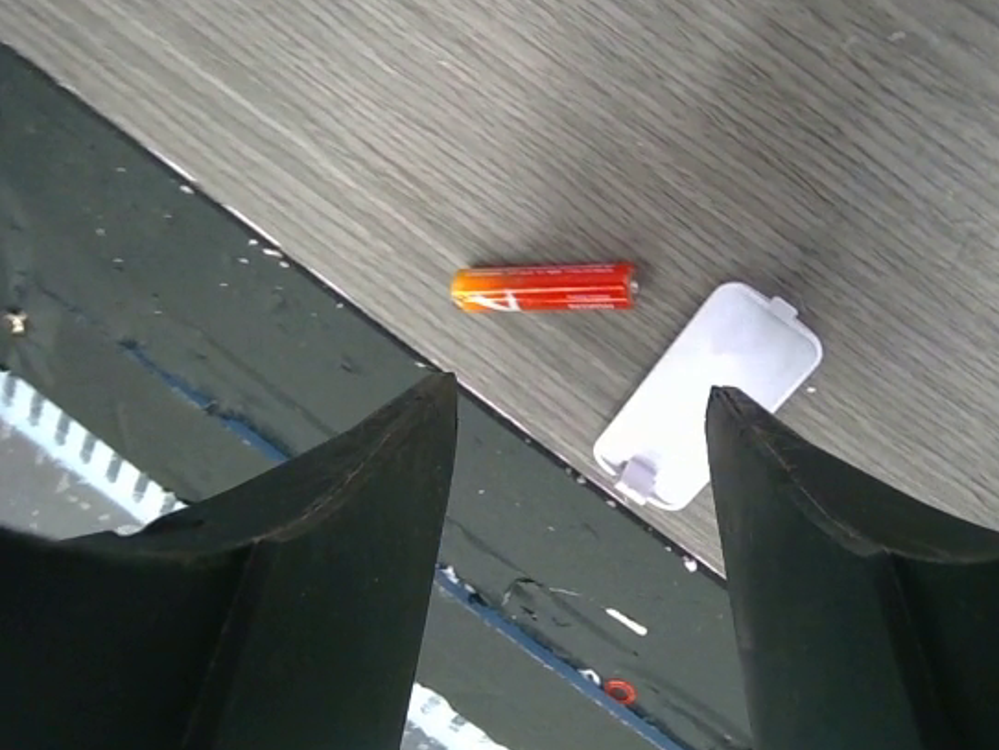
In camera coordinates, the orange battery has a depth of 16.1 cm.
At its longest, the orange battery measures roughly 4.3 cm.
